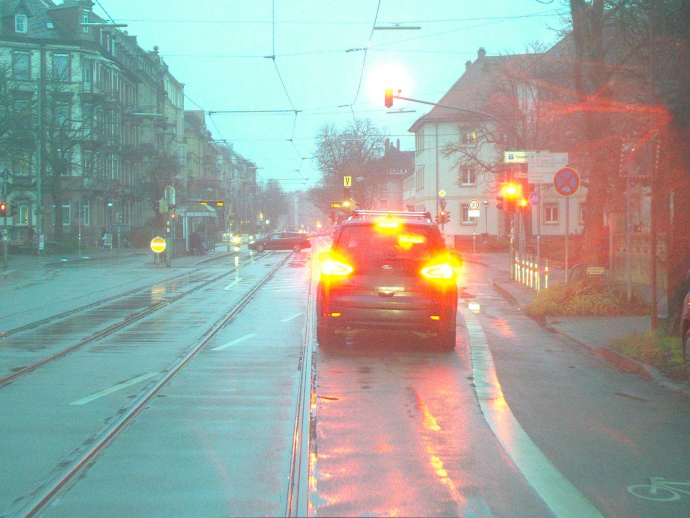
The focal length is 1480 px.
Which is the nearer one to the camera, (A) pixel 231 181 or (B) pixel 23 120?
(A) pixel 231 181

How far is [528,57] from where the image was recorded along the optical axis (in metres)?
48.5

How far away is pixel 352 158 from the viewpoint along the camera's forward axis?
203ft

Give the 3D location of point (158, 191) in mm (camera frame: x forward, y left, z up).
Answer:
(60795, 7696, 2764)

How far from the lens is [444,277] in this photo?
19.0m

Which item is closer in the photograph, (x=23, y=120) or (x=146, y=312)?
(x=146, y=312)

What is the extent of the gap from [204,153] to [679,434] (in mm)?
49558

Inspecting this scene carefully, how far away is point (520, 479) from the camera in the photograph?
30.6ft

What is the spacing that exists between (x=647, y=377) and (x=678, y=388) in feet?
3.60

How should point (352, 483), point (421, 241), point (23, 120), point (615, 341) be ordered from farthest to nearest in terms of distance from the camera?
point (23, 120) > point (615, 341) > point (421, 241) > point (352, 483)

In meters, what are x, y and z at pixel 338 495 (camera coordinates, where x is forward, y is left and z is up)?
(8.70, 0.04, -1.38)

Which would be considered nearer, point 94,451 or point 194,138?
point 94,451

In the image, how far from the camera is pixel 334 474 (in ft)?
31.2

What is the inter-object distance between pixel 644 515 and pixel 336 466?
7.57ft

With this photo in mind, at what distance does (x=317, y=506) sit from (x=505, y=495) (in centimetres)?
111

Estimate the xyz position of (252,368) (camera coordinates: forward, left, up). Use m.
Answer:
(16.51, 1.04, -1.22)

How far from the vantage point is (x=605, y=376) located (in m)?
17.0

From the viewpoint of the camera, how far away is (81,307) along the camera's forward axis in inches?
2381

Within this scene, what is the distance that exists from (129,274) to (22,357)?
43059 millimetres

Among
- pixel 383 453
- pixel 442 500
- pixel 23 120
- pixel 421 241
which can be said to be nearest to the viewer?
pixel 442 500

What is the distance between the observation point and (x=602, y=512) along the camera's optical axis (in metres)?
8.32

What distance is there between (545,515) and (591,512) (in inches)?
10.5

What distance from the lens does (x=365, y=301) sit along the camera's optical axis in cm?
1892
